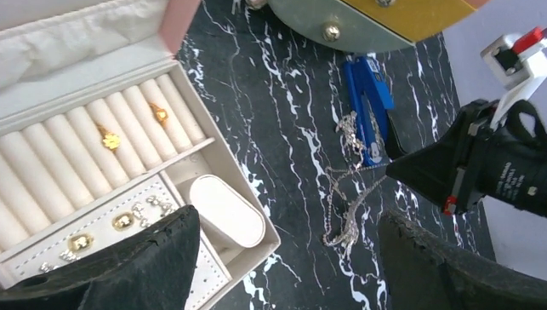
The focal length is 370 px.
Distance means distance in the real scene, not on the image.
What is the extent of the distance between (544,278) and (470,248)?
17.1cm

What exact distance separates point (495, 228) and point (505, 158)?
490 mm

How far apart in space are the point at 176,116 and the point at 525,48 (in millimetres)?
266

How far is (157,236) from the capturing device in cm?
10.8

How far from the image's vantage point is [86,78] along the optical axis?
0.803ft

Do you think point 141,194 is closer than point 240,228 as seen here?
Yes

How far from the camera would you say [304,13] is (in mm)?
407

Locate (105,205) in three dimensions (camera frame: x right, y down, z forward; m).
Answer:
(-0.109, 0.033, 0.243)

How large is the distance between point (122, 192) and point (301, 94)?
0.271m

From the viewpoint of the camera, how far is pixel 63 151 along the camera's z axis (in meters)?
0.242

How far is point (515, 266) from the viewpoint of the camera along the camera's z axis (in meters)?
0.682

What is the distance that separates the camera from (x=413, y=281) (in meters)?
0.102

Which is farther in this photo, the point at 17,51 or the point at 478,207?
the point at 478,207

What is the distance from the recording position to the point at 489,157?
0.979 ft

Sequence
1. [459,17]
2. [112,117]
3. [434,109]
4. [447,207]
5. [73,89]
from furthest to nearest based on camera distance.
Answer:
1. [434,109]
2. [459,17]
3. [447,207]
4. [112,117]
5. [73,89]

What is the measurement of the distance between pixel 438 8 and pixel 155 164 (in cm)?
32.8

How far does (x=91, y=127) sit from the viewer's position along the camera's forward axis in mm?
252

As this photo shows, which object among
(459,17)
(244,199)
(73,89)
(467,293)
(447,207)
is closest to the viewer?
(467,293)

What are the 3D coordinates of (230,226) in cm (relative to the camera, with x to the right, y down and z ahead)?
(-3.2, 5.4, 27.7)

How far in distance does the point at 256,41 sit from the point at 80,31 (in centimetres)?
24.7

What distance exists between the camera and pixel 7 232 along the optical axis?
216mm

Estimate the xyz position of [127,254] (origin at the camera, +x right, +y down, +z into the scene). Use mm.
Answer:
(-37, 25, 94)
